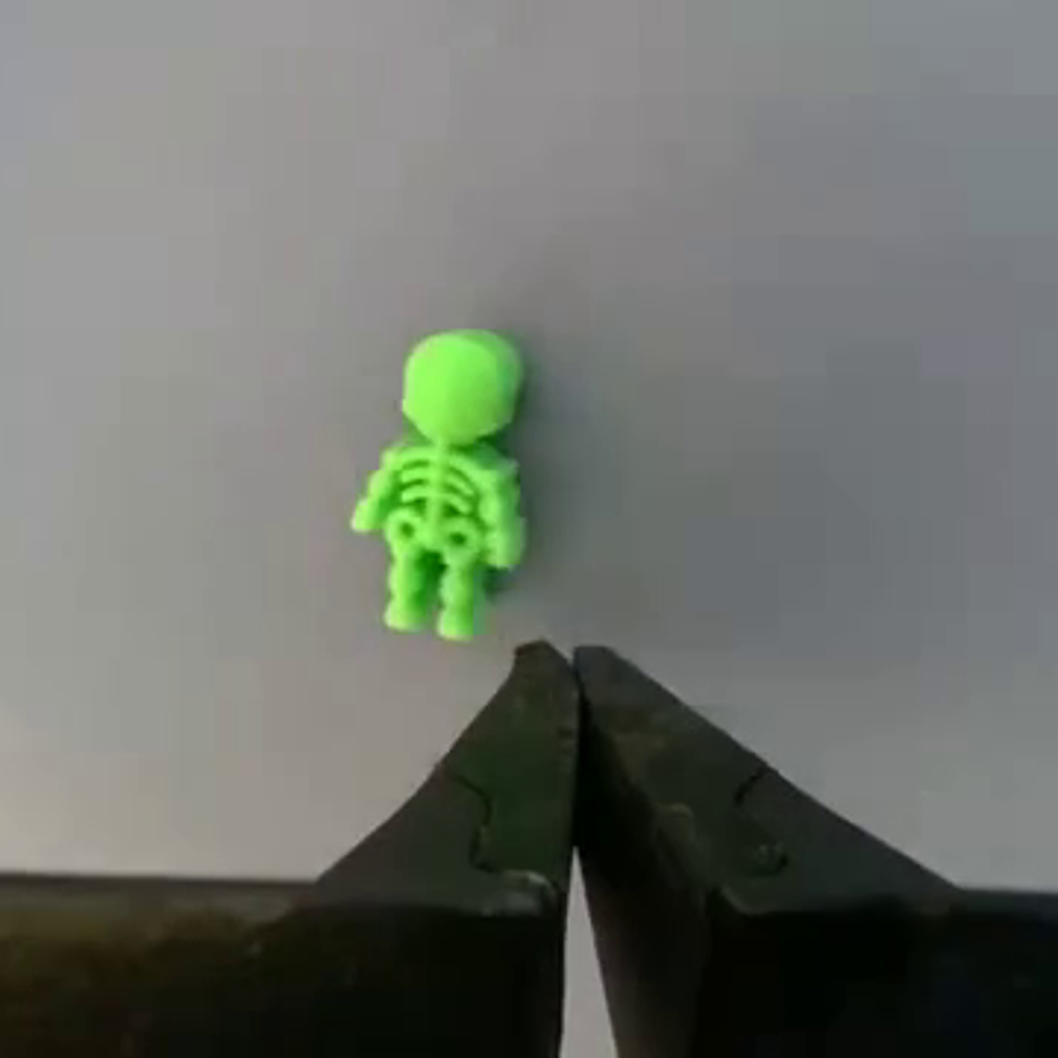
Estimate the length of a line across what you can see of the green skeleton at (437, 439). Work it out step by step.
True span ≈ 3.7 cm
Edges: (437, 333), (437, 636)
Apparent span = 636 − 333 = 303 px
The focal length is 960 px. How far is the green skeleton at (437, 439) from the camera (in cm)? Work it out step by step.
Depth = focal length × true span / apparent span = 960 × 3.7 / 303 = 11.7 cm
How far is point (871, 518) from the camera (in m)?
0.10
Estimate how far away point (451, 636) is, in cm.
11.5
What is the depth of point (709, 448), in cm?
10.4
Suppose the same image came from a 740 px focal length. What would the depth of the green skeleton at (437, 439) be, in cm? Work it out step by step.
Depth = focal length × true span / apparent span = 740 × 3.7 / 303 = 9.0 cm
